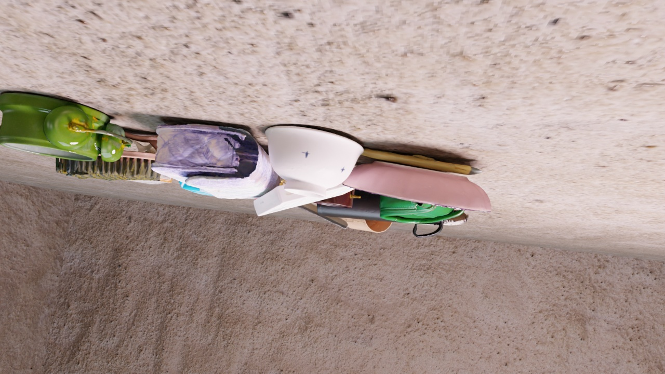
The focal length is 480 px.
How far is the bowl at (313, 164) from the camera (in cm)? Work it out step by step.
Opposite edges: (266, 137), (363, 149)
True size ≈ 11.4 cm
Size in pixels = √((363 - 266)² + (149 - 137)²) = 98 px
Depth = focal length × true size / size in pixels = 480 × 11.4 / 98 = 55.8 cm
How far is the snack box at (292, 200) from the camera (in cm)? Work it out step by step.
Opposite edges: (255, 210), (351, 188)
True size ≈ 14.4 cm
Size in pixels = √((351 - 255)² + (210 - 188)²) = 98 px
Depth = focal length × true size / size in pixels = 480 × 14.4 / 98 = 70.5 cm
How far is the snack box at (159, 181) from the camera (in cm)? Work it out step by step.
Opposite edges: (126, 180), (168, 177)
True size ≈ 10.2 cm
Size in pixels = √((168 - 126)² + (180 - 177)²) = 42 px
Depth = focal length × true size / size in pixels = 480 × 10.2 / 42 = 116.6 cm
